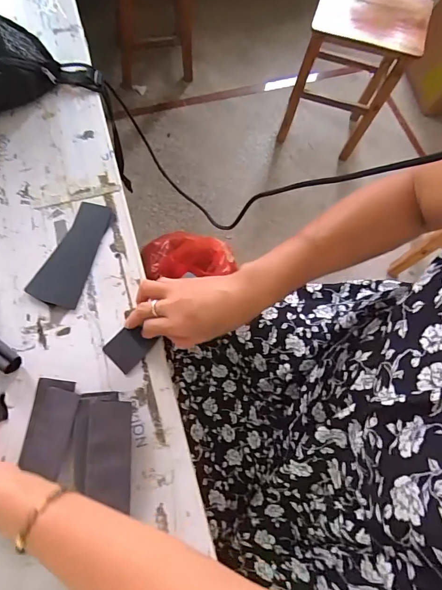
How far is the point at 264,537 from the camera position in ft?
1.70

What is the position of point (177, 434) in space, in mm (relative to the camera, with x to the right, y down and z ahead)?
(-55, 160, 437)

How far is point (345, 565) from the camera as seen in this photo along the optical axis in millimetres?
421

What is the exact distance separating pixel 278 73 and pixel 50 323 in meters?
2.13

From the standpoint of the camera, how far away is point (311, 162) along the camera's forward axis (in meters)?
1.51

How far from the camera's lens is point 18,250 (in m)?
0.48

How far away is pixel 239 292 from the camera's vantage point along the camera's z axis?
412 millimetres

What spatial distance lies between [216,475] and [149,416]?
29.8cm

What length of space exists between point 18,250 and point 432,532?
501 mm

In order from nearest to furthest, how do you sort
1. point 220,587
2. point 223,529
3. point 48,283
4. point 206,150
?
point 220,587 < point 48,283 < point 223,529 < point 206,150

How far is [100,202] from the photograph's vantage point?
0.51 metres

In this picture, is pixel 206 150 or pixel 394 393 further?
pixel 206 150

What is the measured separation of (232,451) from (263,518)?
0.597 feet

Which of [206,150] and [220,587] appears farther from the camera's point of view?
[206,150]

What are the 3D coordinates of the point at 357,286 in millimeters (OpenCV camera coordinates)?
(213, -14, 632)

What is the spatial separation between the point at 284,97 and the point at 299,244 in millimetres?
1466

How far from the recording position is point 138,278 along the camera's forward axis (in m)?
0.49

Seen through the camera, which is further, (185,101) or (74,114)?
(185,101)

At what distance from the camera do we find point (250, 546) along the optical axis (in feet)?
1.72

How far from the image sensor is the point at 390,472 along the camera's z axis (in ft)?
0.88

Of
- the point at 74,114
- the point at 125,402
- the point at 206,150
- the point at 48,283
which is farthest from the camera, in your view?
the point at 206,150

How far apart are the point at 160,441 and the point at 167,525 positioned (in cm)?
8.4

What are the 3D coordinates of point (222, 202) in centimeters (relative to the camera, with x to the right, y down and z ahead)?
(-0.7, -34.6, 140.6)
